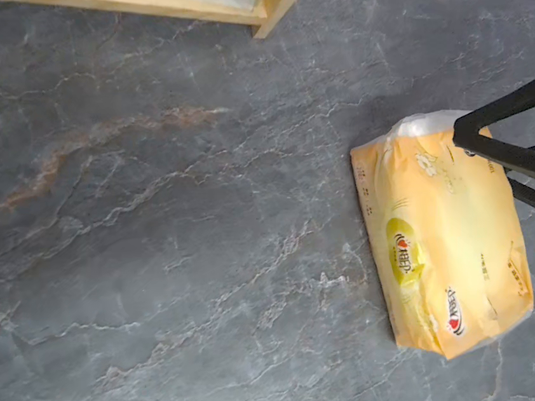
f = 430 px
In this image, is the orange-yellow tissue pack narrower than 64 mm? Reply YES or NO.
NO

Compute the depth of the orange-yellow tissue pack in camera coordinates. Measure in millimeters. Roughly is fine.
around 258 mm

